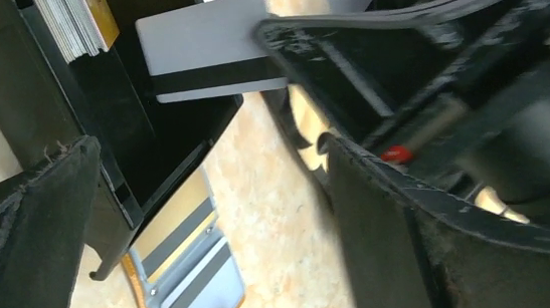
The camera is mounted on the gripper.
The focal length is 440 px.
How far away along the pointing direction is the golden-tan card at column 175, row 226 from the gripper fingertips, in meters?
0.04
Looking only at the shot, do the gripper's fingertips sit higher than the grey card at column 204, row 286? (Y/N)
Y
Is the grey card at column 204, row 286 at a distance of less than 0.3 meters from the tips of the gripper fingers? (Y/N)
Y
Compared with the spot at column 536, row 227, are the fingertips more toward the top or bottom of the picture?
top
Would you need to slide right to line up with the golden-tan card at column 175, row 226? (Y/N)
N
